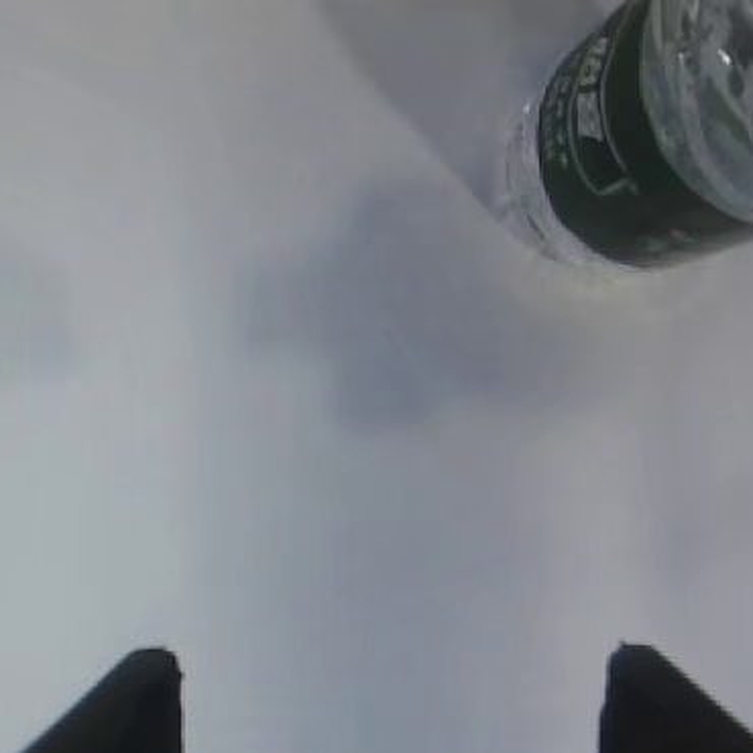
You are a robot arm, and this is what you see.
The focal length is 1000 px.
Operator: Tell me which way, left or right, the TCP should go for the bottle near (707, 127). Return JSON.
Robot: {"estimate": "right"}
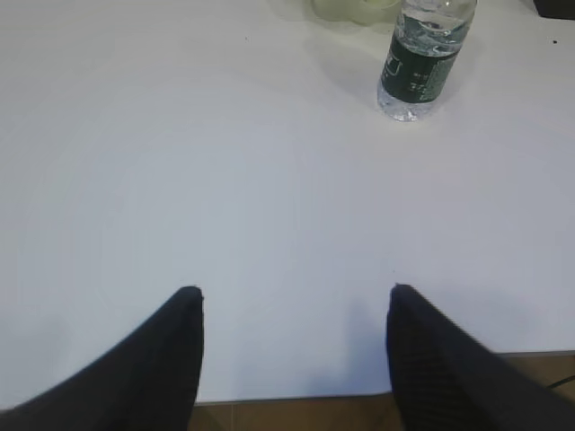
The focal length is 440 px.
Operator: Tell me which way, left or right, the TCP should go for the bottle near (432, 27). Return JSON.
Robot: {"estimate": "right"}
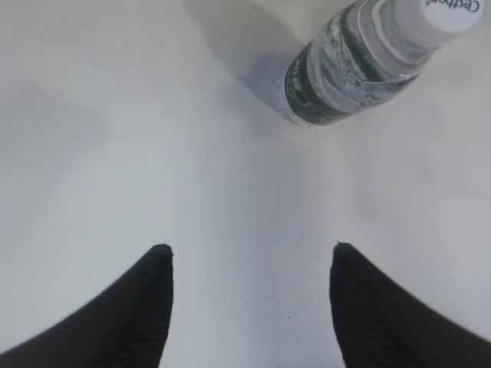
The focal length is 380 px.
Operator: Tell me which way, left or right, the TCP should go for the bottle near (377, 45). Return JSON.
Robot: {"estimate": "right"}
